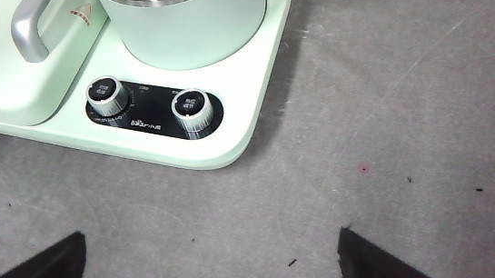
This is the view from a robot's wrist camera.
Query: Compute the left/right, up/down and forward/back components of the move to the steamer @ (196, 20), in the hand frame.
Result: 1.3 centimeters to the left, 4.6 centimeters up and 24.9 centimeters forward in the gripper frame.
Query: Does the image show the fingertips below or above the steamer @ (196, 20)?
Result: In the image, the fingertips are below the steamer @ (196, 20).
